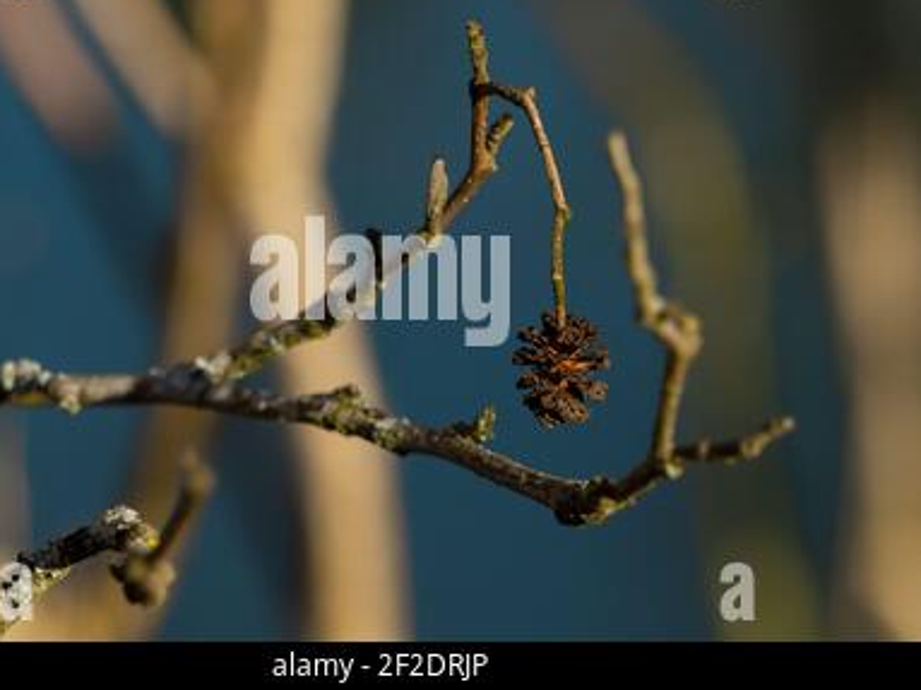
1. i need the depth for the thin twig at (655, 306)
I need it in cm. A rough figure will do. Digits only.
31
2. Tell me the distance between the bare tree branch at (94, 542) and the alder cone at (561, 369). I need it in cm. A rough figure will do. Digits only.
8
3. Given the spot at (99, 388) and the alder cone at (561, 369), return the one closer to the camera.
spot at (99, 388)
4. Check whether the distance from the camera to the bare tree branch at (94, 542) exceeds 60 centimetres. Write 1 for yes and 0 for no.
0
